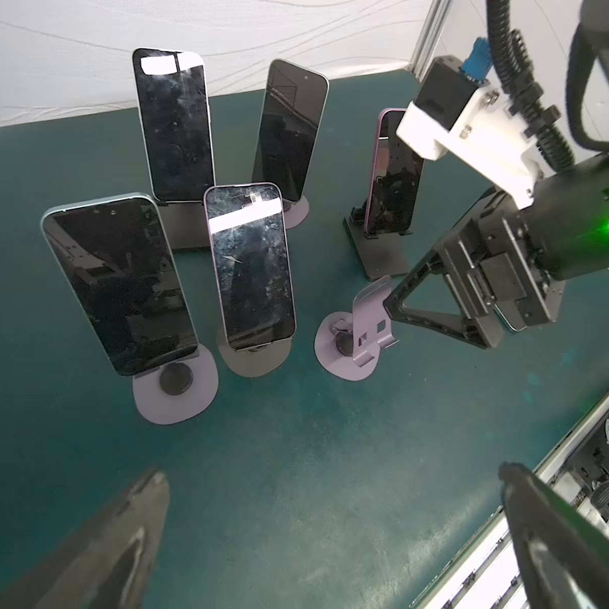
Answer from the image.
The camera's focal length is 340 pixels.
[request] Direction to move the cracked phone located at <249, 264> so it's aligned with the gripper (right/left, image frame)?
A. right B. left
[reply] A
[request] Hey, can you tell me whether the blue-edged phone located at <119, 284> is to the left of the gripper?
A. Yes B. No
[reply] A
